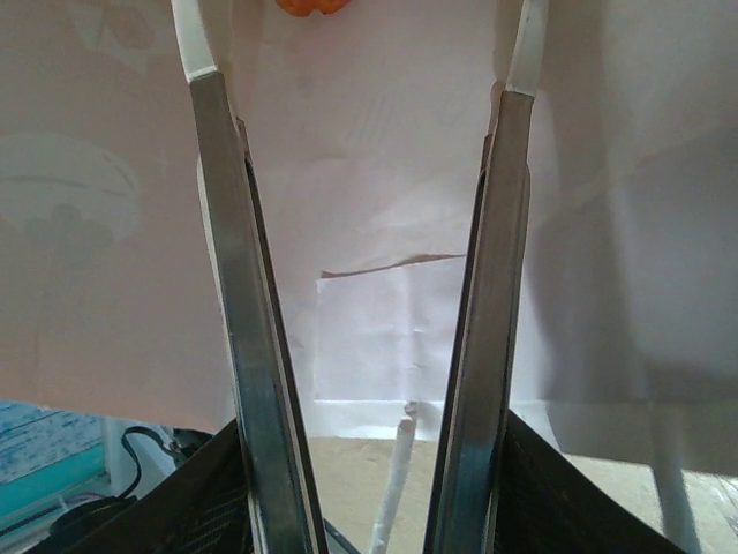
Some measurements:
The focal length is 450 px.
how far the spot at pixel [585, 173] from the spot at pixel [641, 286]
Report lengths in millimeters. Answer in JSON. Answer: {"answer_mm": 45}
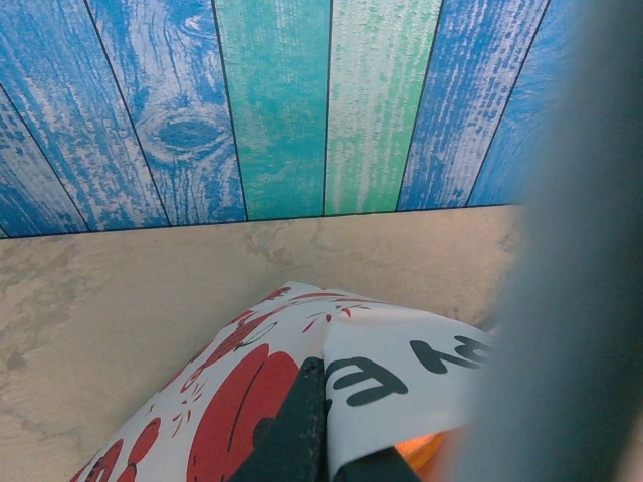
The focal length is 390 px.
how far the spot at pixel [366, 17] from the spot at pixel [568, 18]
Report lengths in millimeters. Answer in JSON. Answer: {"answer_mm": 185}
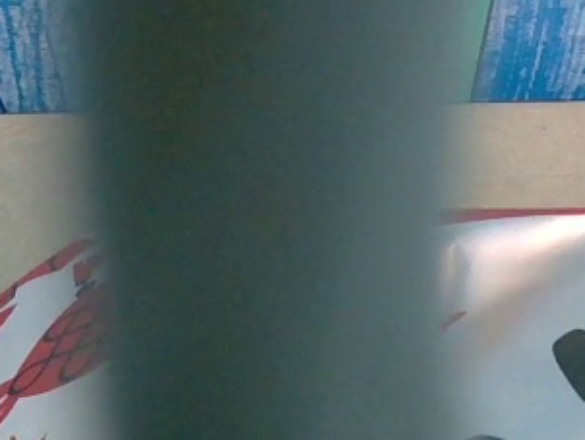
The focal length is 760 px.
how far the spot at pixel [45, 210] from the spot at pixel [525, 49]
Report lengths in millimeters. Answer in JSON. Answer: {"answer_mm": 291}
